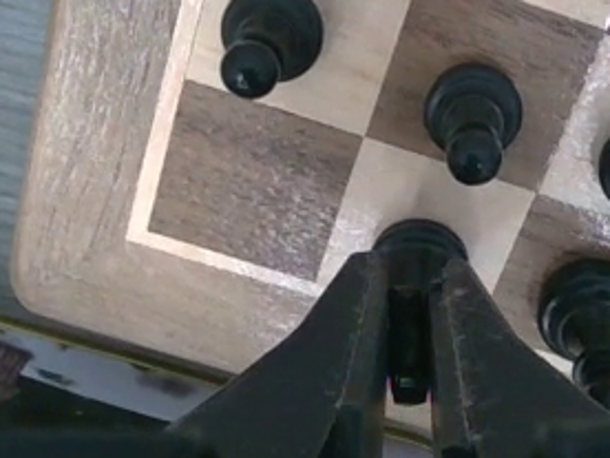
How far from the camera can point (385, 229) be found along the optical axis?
0.165m

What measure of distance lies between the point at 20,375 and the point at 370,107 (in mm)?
97

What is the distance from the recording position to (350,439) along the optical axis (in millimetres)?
91

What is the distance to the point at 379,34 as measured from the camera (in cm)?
14.8

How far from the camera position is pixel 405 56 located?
14.9 cm

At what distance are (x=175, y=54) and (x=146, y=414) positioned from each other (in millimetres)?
83

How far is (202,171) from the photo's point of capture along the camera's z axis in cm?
16.5

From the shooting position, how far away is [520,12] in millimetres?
143

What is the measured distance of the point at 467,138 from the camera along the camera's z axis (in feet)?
0.437

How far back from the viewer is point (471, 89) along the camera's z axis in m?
0.145

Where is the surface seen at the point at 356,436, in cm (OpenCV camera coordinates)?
(0.5, 2.0, 9.5)

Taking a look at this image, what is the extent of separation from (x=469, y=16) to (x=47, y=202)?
0.079 meters

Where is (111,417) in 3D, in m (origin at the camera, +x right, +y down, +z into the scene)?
(-0.038, 0.037, 0.201)

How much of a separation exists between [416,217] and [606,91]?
0.126 ft

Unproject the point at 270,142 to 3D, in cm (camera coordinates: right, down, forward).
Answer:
(-0.5, -1.4, 16.0)

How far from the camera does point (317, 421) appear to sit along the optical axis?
84mm
